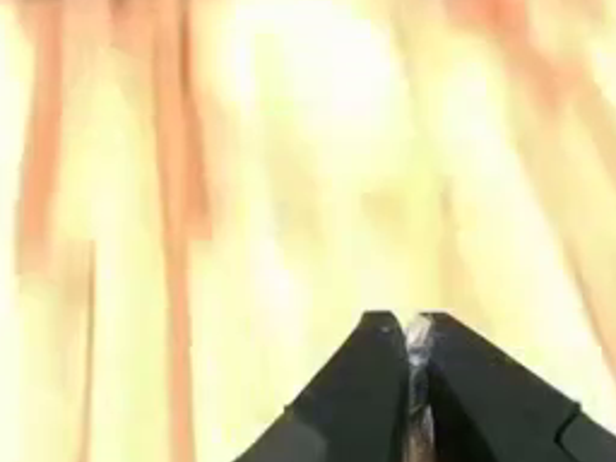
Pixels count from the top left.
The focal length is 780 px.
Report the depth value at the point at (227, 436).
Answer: 32.2 cm
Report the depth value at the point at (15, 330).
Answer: 36.2 cm
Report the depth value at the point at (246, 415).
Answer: 32.8 cm
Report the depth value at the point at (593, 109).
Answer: 43.5 cm
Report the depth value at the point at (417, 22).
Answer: 49.7 cm
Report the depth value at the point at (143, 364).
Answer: 34.6 cm
